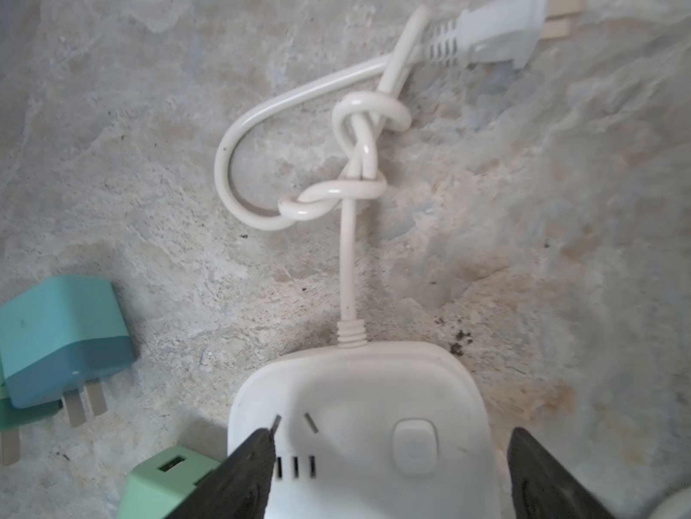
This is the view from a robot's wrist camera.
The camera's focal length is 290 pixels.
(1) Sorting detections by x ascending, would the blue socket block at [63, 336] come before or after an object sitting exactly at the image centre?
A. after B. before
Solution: B
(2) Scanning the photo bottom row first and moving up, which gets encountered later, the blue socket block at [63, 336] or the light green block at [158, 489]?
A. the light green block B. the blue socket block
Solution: B
